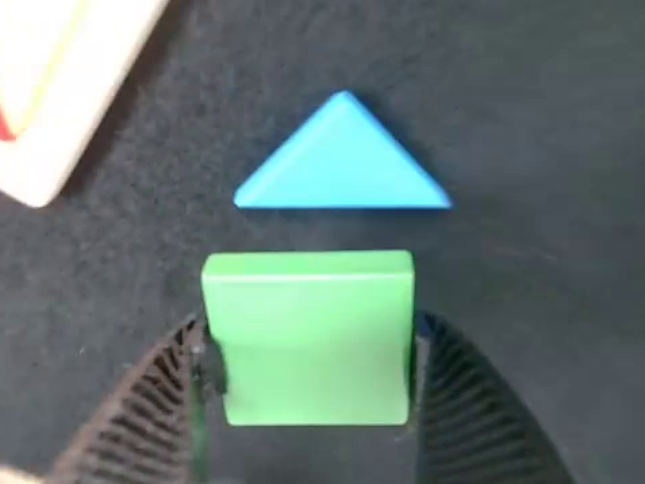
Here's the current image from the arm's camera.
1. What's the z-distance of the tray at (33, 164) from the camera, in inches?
5.6 in from the camera.
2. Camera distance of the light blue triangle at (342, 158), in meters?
Roughly 0.141 m from the viewpoint.
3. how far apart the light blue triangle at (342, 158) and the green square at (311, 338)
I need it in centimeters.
They're about 4.3 cm apart.
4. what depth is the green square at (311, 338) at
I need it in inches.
4.8 in.
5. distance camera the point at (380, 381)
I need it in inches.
The depth is 5.0 in.
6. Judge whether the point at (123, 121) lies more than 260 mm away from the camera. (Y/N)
N
